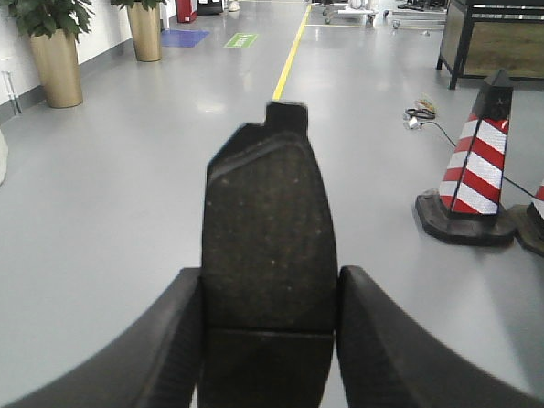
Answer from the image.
Point to a dark bench, then give the depth in m. Answer: <500, 29>, 3.33 metres
Estimate the true distance between the spot at <215, 109> and the spot at <43, 92>. Answer in m. Answer: approximately 1.27 metres
